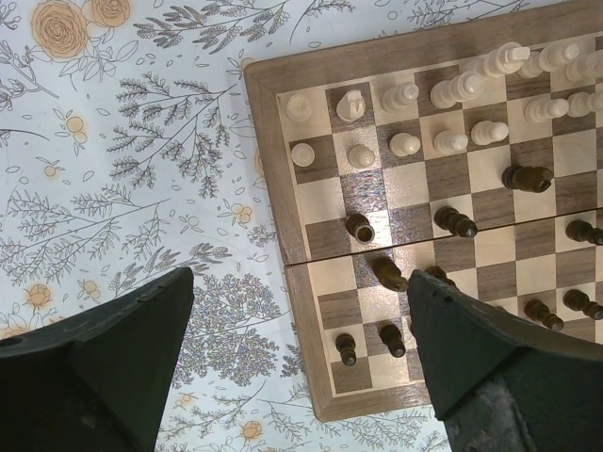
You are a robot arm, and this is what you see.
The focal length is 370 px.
Please tell me whether the surface at (386, 215) or the surface at (526, 327) is farther from the camera.
surface at (386, 215)
Going by depth from the camera, is the surface at (161, 371) the nearer one relative to the surface at (190, 149)? Answer yes or no.
Yes
Estimate the real-world distance between the surface at (190, 149) and the surface at (526, 327). Measure in cm. Just the number.
25.4
distance from camera to the surface at (29, 63)? Measure in cm. Just the number.
26.6
Camera distance of the surface at (410, 321)? Measure in cm. Just the number.
28.8
I want to know how far the surface at (461, 113) is from the camera. Measure in cm. Just the number.
25.3
If you stretched a string from the surface at (29, 63) straight to the surface at (461, 113), how long would it be? Measure in cm. Just the number.
31.3
